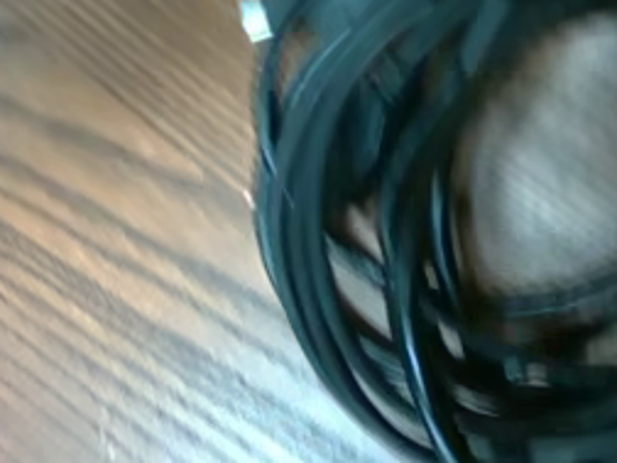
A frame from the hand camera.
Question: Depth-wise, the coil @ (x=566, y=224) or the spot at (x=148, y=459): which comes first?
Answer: The coil @ (x=566, y=224).

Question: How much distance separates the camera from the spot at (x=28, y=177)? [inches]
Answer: 8.8 in, roughly.

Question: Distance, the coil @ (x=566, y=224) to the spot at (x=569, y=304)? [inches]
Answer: That's roughly 0.7 in.

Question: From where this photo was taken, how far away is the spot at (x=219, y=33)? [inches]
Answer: I'd estimate 7.6 in.

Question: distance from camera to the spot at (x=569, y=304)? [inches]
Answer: Looks like 6.5 in.

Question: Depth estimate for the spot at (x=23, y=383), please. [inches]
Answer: I'd estimate 9.1 in.

